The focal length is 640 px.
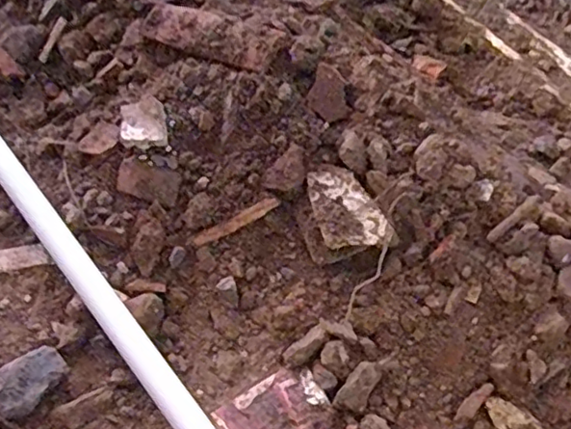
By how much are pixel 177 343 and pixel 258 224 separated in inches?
6.27

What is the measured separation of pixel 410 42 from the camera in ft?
3.74

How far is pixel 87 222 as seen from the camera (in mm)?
720

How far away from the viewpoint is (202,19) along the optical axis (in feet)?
2.60

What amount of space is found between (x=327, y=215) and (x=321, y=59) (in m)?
0.20

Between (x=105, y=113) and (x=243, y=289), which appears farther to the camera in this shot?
(x=105, y=113)

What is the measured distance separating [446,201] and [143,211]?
334mm

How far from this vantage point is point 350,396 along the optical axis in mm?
638

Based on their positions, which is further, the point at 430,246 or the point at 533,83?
the point at 533,83

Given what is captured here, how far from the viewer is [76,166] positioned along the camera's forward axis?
2.470 feet

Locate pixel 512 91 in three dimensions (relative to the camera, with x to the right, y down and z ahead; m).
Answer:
(0.381, -0.203, 1.108)

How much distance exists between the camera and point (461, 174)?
70.3 centimetres

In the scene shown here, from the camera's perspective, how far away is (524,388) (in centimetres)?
66.5

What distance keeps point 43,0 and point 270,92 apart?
377 millimetres

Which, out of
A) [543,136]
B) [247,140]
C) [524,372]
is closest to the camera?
[524,372]

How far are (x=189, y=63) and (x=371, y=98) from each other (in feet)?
0.73

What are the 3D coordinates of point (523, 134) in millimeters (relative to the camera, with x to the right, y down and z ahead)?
(374, -122, 1033)

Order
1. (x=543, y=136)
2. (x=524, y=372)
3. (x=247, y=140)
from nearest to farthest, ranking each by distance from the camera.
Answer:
(x=524, y=372)
(x=247, y=140)
(x=543, y=136)

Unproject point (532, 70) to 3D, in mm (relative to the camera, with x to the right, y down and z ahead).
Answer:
(431, -246, 1155)

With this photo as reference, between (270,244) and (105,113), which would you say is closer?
(270,244)

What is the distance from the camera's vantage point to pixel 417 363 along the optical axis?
26.01 inches

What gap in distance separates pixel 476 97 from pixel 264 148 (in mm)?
485

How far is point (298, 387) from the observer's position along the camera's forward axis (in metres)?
0.64
